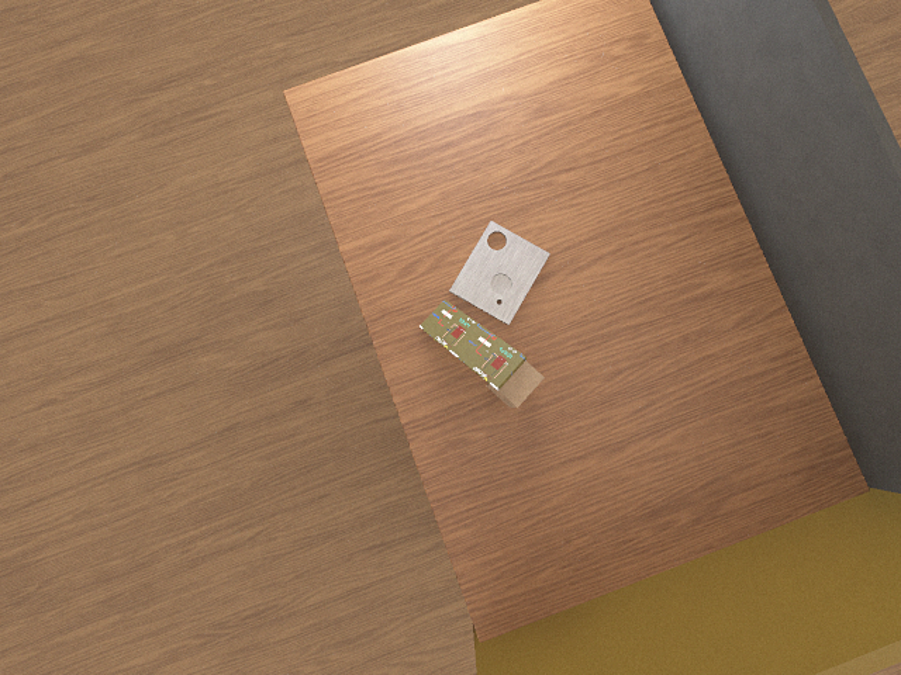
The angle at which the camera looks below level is 83 degrees.
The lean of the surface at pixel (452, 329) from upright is 50 degrees.
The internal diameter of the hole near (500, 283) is 0.039 meters.
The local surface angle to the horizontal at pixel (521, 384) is 0 degrees.
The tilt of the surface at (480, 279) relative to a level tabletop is 0 degrees.
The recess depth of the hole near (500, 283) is 0.006 meters.
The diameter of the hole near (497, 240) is 0.036 meters.
